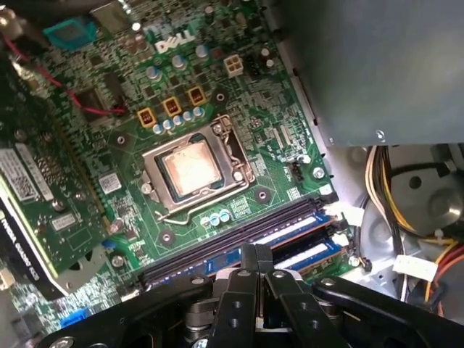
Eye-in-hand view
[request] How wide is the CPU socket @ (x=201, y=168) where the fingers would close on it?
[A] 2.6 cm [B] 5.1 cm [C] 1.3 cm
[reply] B
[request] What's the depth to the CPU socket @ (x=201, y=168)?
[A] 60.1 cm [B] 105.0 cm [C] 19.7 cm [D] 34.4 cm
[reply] C
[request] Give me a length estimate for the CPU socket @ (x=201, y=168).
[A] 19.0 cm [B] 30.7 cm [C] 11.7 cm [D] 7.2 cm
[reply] D
